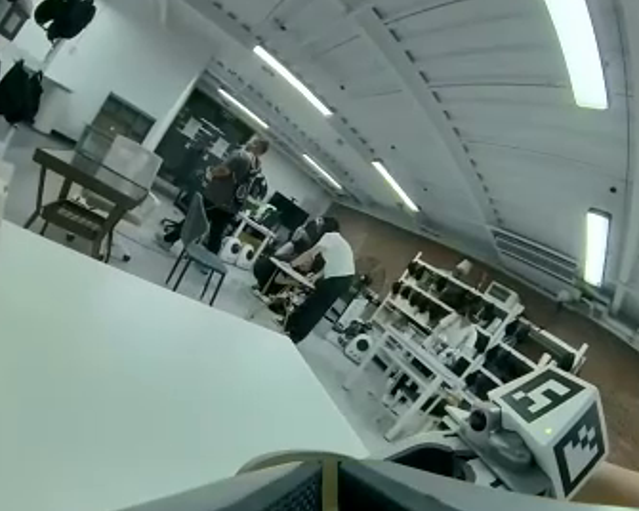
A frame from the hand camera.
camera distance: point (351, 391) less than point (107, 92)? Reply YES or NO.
YES
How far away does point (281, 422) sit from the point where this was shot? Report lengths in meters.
0.32 metres
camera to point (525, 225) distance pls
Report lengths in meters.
3.48 metres
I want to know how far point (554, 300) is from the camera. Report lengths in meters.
3.28 metres
